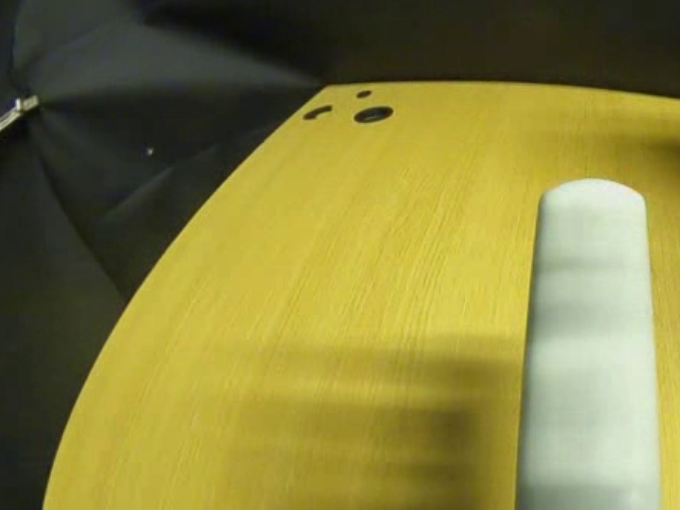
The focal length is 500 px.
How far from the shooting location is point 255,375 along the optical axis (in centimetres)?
37.1

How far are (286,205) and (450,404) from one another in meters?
0.325

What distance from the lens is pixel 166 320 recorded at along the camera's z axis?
45.7cm

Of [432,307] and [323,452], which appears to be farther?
[432,307]

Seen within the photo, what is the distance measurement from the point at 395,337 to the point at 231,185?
0.364m

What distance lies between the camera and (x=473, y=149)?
1.792ft

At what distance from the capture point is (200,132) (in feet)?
2.731

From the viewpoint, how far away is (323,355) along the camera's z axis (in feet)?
1.201

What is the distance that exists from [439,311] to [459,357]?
50mm

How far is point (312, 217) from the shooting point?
0.512 metres

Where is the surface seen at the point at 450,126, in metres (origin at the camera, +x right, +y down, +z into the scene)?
(0.127, -0.187, 0.605)

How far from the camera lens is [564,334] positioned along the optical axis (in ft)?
0.357

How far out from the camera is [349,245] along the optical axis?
0.459 meters

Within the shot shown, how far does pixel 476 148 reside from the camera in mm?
548

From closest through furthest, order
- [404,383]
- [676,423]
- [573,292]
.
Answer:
1. [573,292]
2. [676,423]
3. [404,383]

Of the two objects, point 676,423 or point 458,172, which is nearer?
point 676,423

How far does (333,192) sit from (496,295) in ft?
0.804

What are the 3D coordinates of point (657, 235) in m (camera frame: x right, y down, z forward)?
(0.276, -0.028, 0.369)

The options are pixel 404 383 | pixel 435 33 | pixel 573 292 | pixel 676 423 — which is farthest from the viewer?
pixel 435 33

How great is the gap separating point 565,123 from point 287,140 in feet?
1.224

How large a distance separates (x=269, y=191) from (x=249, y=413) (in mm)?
313

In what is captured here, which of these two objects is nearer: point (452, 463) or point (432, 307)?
point (452, 463)

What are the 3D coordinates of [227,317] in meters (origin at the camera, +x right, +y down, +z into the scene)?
(-0.103, 0.056, 0.431)
